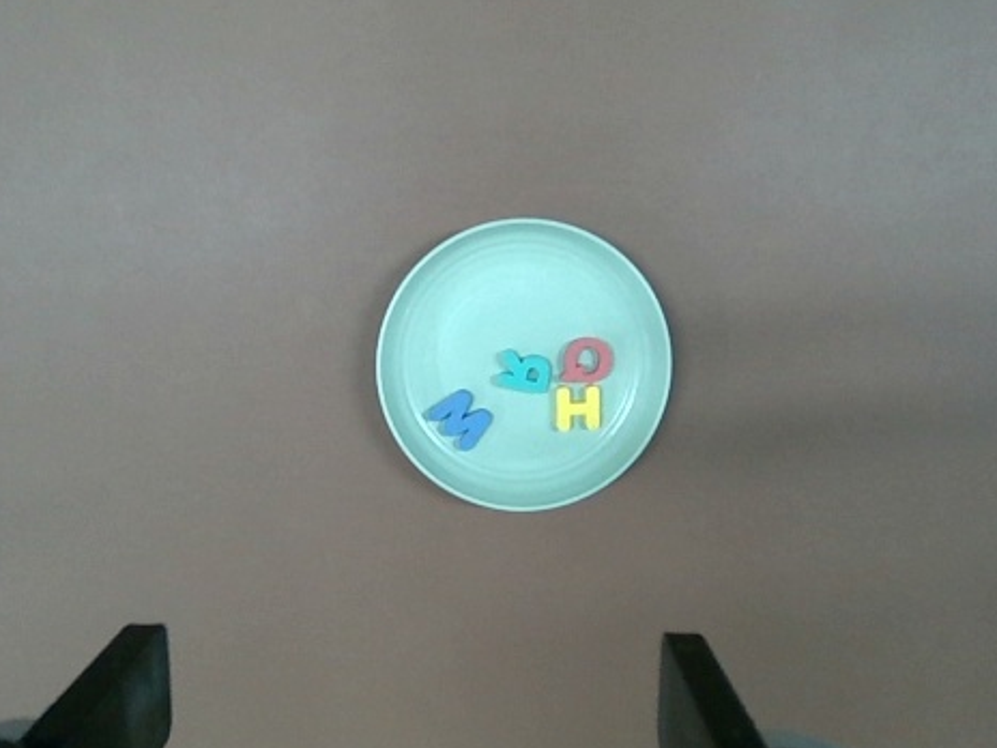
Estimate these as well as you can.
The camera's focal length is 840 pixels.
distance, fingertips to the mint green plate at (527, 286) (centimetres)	42.8
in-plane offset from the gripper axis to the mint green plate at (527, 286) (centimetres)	right 5.0 and up 7.6
